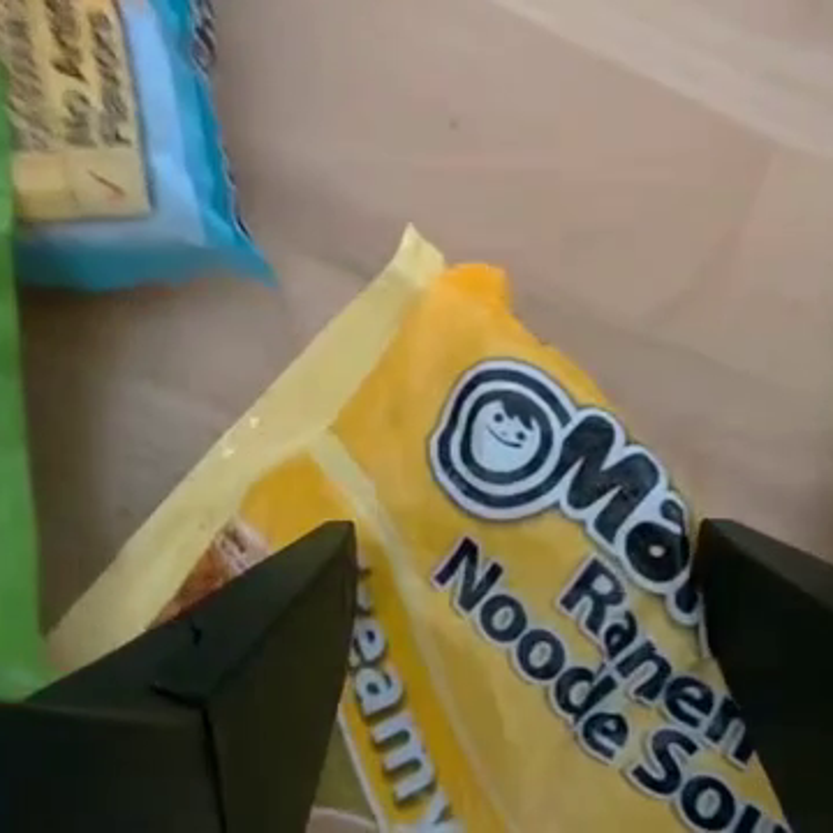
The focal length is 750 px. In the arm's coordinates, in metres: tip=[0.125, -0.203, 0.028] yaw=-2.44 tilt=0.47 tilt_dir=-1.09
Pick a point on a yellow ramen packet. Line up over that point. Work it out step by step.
Yellow ramen packet: pixel (496, 581)
Going straight down, the gripper lands at: (524, 545)
Gap right in the image ≈ -0.005 m
Gap up in the image ≈ -0.005 m
Image right, in the arm's axes = (cos(yaw), sin(yaw)) = (cos(-2.44), sin(-2.44)) = (-0.764, -0.645)
Image up, in the arm's axes = (-sin(yaw), cos(yaw)) = (0.645, -0.764)
Move = gap right * image right + gap up * image up = -0.005 * (-0.764, -0.645) + (-0.005) * (0.645, -0.764) = (0.001, 0.007) m
New position = tip + move = (0.125, -0.203) + (0.001, 0.007) = (0.126, -0.196) m
Length of the move = sqrt(0.001^2 + 0.007^2) = 0.007 m
Lined up before the move (within 0.02 m)? 0.007 < 0.02, so yes
